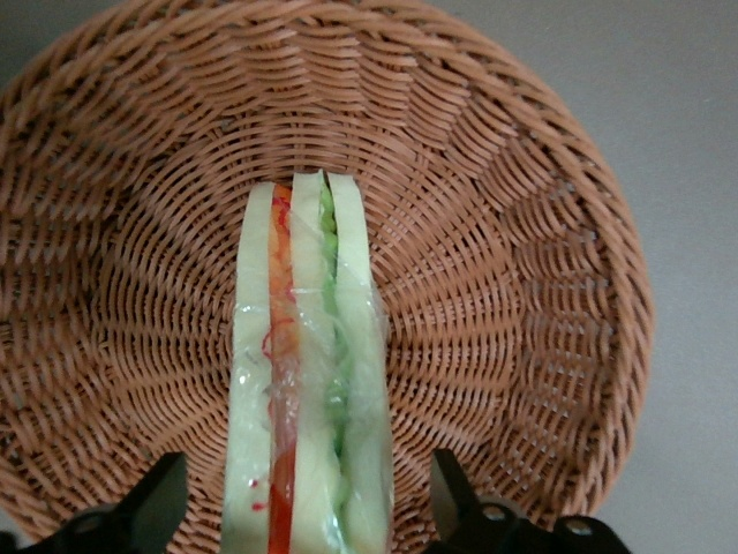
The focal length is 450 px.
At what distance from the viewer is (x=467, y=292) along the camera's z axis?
223mm

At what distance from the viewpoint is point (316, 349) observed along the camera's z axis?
16.9 centimetres

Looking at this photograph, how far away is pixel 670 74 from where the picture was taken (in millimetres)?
205

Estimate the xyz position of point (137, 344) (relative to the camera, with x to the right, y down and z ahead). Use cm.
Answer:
(-12.1, 3.2, 23.0)

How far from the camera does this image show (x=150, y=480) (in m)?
0.121

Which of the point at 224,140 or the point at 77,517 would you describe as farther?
the point at 224,140

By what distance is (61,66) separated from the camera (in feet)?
0.518

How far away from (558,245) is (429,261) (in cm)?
5.9

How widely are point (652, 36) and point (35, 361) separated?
0.317 meters

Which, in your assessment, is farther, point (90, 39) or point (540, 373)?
point (540, 373)

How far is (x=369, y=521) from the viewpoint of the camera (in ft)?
0.524

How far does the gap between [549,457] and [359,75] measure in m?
0.190

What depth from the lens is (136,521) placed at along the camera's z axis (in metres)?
0.109

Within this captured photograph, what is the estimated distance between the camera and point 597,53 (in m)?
0.204

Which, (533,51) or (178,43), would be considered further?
(533,51)

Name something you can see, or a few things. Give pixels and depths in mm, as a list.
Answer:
- sandwich [306,381]: 166 mm
- basket [507,232]: 211 mm

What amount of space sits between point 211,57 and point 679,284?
0.242 metres

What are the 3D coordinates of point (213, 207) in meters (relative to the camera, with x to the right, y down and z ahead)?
(-0.078, -0.037, 0.221)
